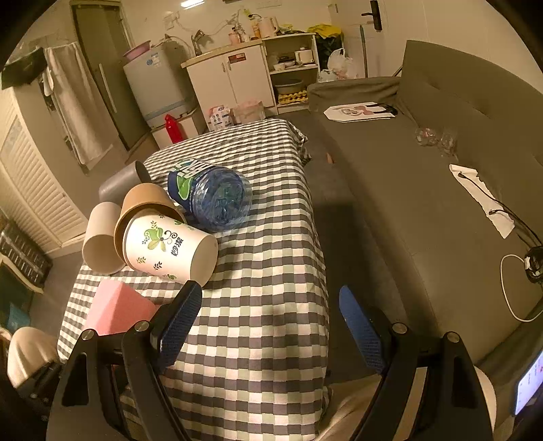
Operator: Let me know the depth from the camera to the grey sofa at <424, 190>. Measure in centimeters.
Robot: Looks like 47.3 cm.
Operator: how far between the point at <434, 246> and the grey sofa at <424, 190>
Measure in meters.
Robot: Roughly 0.194 m.
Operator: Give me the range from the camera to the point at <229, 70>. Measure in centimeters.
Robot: Looks like 143.9 cm.
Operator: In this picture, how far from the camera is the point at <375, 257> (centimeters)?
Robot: 72.4 cm, roughly.
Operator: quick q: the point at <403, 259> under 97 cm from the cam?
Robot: yes
